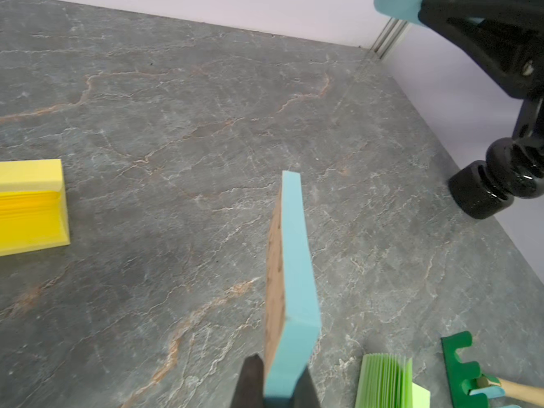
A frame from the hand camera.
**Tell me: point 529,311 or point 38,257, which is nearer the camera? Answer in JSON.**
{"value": "point 38,257"}

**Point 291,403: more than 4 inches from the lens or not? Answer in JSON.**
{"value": false}

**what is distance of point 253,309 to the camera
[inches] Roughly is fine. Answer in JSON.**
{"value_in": 10}

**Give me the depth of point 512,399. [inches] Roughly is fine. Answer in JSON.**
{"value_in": 13}

